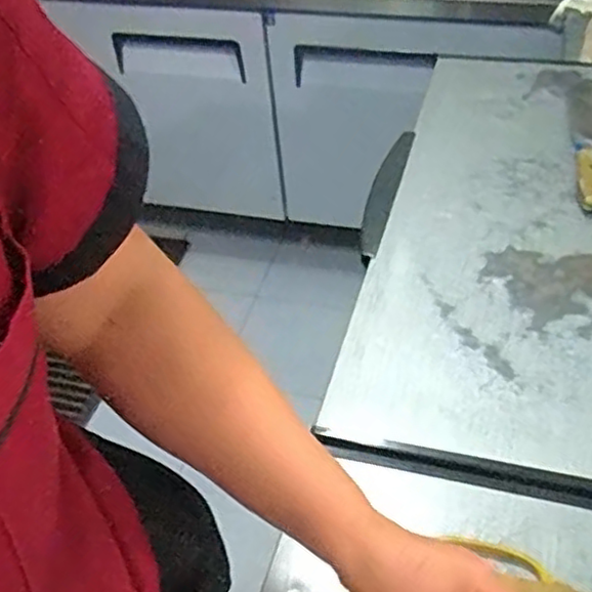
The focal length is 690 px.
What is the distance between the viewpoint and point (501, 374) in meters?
0.66

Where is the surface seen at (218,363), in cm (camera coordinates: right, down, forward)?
(-4.6, 4.1, 41.7)

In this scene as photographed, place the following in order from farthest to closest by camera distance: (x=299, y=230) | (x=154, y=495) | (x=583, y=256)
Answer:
1. (x=299, y=230)
2. (x=583, y=256)
3. (x=154, y=495)

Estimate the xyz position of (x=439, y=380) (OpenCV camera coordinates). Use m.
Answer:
(0.139, 0.082, 0.665)

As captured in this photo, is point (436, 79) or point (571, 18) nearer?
point (436, 79)

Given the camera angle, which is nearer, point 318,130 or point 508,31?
point 508,31

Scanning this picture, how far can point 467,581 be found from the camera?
407mm

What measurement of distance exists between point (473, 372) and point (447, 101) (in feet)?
1.72

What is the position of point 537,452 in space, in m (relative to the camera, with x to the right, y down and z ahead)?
(0.212, 0.137, 0.598)

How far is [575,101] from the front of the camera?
98.3 centimetres

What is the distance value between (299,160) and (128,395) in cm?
139.5

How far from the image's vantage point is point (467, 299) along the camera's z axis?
0.73 metres

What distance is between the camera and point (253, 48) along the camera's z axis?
162.3 centimetres

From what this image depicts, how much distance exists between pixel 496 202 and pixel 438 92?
31.2 cm

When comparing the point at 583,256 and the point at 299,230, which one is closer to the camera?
the point at 583,256

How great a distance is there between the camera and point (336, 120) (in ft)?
5.37

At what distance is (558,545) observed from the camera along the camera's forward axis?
21.40 inches

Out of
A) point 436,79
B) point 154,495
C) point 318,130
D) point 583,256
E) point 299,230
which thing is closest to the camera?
point 154,495

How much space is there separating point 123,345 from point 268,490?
0.12m

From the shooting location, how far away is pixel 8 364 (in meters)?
0.23

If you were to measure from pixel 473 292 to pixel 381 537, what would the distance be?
1.253 ft

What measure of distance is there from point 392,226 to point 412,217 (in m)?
0.03

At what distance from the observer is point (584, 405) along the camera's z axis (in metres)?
0.62
